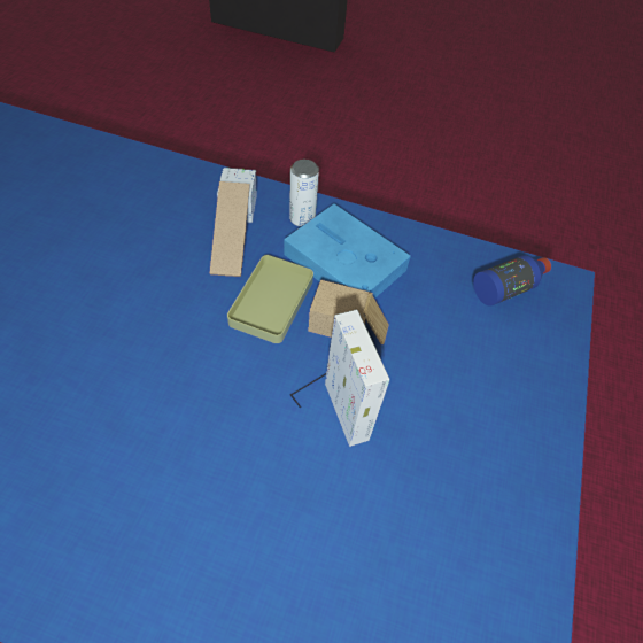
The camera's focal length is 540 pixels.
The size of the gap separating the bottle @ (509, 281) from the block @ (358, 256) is 12.6 cm.
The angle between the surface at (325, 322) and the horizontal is 90 deg.
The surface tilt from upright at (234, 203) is 65 deg.
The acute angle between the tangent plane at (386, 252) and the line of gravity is 90 deg.
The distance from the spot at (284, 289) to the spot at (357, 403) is 34.4 cm.
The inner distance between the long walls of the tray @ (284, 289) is 10.1 cm.
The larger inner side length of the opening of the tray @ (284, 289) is 16.0 cm.
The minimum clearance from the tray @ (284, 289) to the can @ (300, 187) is 11.3 cm.
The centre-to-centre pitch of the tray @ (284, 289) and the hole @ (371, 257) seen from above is 19.8 cm.
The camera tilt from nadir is 35 deg.
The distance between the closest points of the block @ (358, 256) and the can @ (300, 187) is 1.7 cm.
